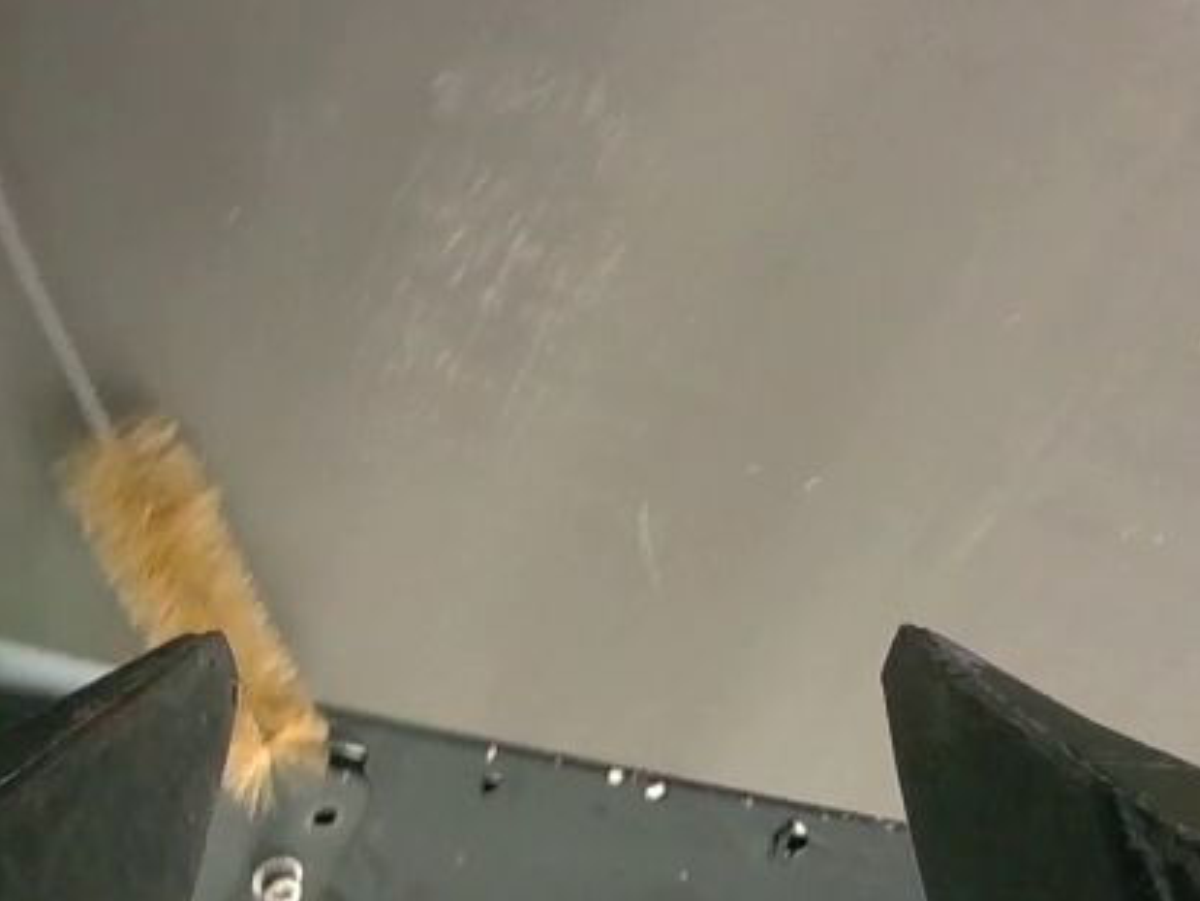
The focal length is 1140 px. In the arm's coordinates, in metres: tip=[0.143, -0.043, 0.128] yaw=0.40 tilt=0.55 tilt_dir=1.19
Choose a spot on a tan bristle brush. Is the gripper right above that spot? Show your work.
Tan bristle brush: at (146, 507)
Spot straight below the gripper: (343, 361)
Error right in the picture ≈ -0.045 m
Error up in the picture ≈ -0.018 m
Picture right, in the arm's axes = (cos(yaw), sin(yaw)) = (cos(0.40), sin(0.40)) = (0.921, 0.389)
Picture up, in the arm's axes = (-sin(yaw), cos(yaw)) = (-0.389, 0.921)
Move = error right * picture right + error up * picture up = -0.045 * (0.921, 0.389) + (-0.018) * (-0.389, 0.921) = (-0.034, -0.034) m
Goal = tip + move = (0.143, -0.043) + (-0.034, -0.034) = (0.109, -0.077) m
Length of the move = sqrt((-0.034)^2 + (-0.034)^2) = 0.048 m
Lined up (within 0.02 m)? 0.048 >= 0.02, so no
